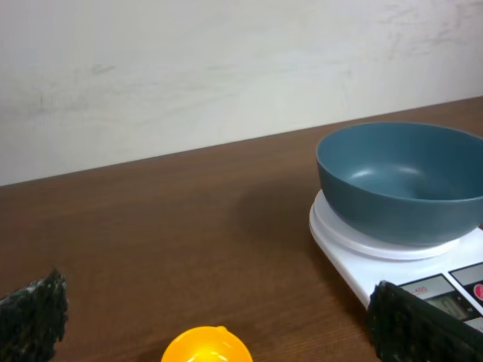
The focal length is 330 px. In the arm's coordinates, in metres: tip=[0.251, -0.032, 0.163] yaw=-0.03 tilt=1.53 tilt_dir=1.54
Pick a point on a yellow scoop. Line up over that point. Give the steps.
Yellow scoop: at (207, 343)
Where the gripper would land: below the image
Offset right in the image ≈ -0.030 m
Offset up in the image ≈ 0.090 m
Image right, in the arm's axes = (cos(yaw), sin(yaw)) = (cos(-0.03), sin(-0.03)) = (1.000, -0.030)
Image up, in the arm's axes = (-sin(yaw), cos(yaw)) = (0.030, 1.000)
Move = offset right × image right + offset up × image up = -0.030 × (1.000, -0.030) + 0.090 × (0.030, 1.000) = (-0.027, 0.091) m
New position = tip + move = (0.251, -0.032) + (-0.027, 0.091) = (0.224, 0.059) m
Length of the move = √((-0.027)² + 0.091²) = 0.095 m
Already lined up (within 0.02 m)? 0.095 ≥ 0.02, so no
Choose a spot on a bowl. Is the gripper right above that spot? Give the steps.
Bowl: at (418, 177)
Where the gripper would land: below the image
Offset right in the image ≈ 0.209 m
Offset up in the image ≈ 0.259 m
Image right, in the arm's axes = (cos(yaw), sin(yaw)) = (cos(-0.03), sin(-0.03)) = (1.000, -0.030)
Image up, in the arm's axes = (-sin(yaw), cos(yaw)) = (0.030, 1.000)
Move = offset right × image right + offset up × image up = 0.209 × (1.000, -0.030) + 0.259 × (0.030, 1.000) = (0.217, 0.253) m
New position = tip + move = (0.251, -0.032) + (0.217, 0.253) = (0.468, 0.221) m
Length of the move = √(0.217² + 0.253²) = 0.333 m
Lined up (within 0.02 m)? 0.333 ≥ 0.02, so no
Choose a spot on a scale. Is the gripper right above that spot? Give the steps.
Scale: at (467, 275)
Where the gripper would land: below the image
Offset right in the image ≈ 0.195 m
Offset up in the image ≈ 0.140 m
Image right, in the arm's axes = (cos(yaw), sin(yaw)) = (cos(-0.03), sin(-0.03)) = (1.000, -0.030)
Image up, in the arm's axes = (-sin(yaw), cos(yaw)) = (0.030, 1.000)
Move = offset right × image right + offset up × image up = 0.195 × (1.000, -0.030) + 0.140 × (0.030, 1.000) = (0.199, 0.134) m
New position = tip + move = (0.251, -0.032) + (0.199, 0.134) = (0.450, 0.102) m
Length of the move = √(0.199² + 0.134²) = 0.240 m
Lined up (within 0.02 m)? 0.240 ≥ 0.02, so no
